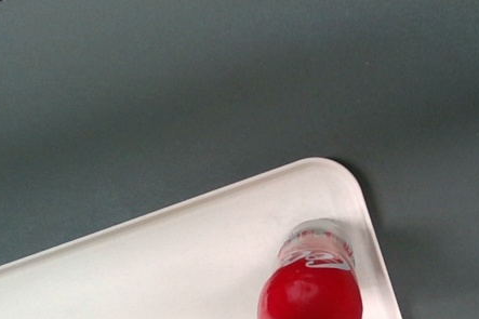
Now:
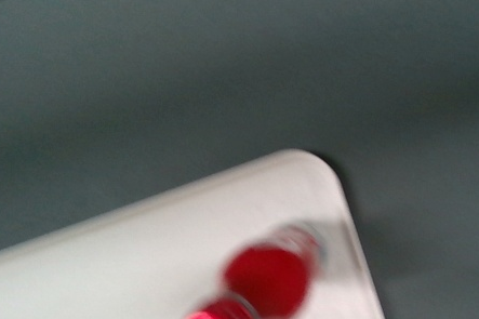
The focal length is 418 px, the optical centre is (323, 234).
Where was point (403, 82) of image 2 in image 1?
[427, 85]
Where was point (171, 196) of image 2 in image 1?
[184, 202]
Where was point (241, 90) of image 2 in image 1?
[258, 92]
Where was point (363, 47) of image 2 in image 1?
[386, 48]
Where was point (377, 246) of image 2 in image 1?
[399, 254]
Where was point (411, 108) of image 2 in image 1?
[435, 112]
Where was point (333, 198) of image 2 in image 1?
[353, 204]
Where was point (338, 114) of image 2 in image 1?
[359, 117]
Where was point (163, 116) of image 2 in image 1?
[177, 119]
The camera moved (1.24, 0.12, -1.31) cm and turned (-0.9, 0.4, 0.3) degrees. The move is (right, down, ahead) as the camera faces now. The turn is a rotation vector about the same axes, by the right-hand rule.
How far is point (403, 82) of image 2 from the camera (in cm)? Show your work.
Match in image 1: (427, 85)
Lens distortion: small
With the camera's turn undone = (427, 85) rotated by (0.9, -0.4, -0.3) degrees = (424, 77)
Shift in x = 424 - 403 = 21 px
Pixels from centre = 424 - 323 = 101 px
Depth = (focal length · move right - pixels from centre · move ahead) / shift = (418 · 1.24 - 101 · (-1.31)) / 21 = (518.32 - (-132.31)) / 21 = 650.63 / 21 = 31.0 cm
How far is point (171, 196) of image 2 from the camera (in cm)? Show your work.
Match in image 1: (184, 202)
Lens distortion: small
With the camera's turn undone = (184, 202) rotated by (0.9, -0.4, -0.3) degrees = (180, 196)
Shift in x = 180 - 171 = 9 px, too small to triangulate
Estimated depth ≈ 33.4 cm
